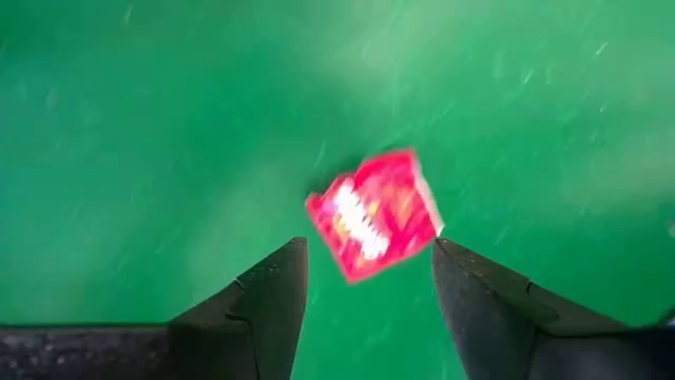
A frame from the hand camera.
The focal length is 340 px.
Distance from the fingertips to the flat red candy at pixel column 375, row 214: 4 inches.
